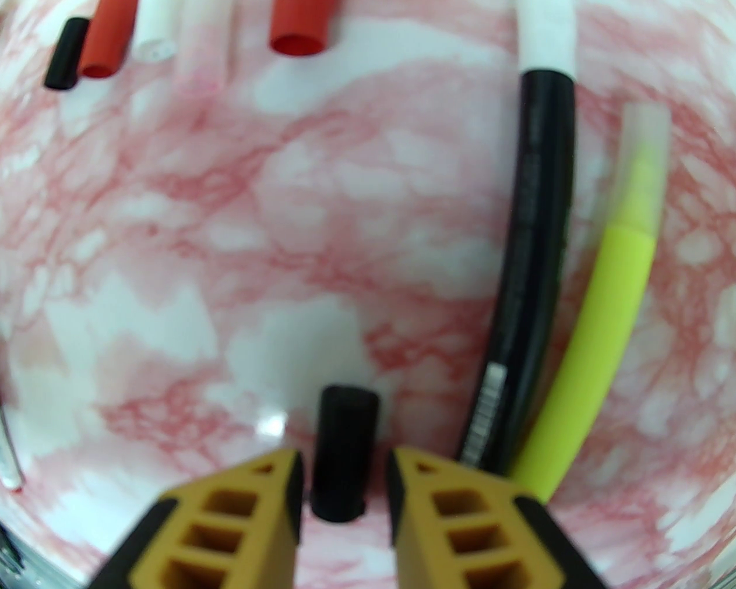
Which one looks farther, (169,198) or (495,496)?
(169,198)

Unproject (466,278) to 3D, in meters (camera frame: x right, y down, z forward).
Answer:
(0.024, -0.004, 0.093)

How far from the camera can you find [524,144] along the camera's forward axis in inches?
3.04

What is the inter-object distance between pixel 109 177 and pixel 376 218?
0.090m

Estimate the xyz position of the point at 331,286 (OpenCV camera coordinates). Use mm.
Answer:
(-9, -2, 97)

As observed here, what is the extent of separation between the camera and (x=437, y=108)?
88 mm

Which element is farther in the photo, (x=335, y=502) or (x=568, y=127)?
(x=335, y=502)

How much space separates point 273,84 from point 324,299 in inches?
2.36

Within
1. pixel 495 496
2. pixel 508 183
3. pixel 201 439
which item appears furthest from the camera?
pixel 201 439

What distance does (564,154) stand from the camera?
0.073 meters

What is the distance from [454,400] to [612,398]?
4.8 centimetres

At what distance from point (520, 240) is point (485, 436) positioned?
0.044 metres

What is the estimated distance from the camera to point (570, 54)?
70 millimetres

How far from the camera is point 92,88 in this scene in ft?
0.327

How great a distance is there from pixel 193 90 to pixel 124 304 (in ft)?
0.233

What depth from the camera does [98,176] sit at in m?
0.103

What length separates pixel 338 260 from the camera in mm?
96

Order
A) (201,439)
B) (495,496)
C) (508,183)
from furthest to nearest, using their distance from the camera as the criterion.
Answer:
1. (201,439)
2. (508,183)
3. (495,496)

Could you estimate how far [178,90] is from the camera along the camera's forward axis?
0.096 metres

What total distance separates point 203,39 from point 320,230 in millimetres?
68

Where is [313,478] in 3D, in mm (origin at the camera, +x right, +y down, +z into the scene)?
(-14, 50, 96)

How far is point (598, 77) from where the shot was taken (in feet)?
0.262
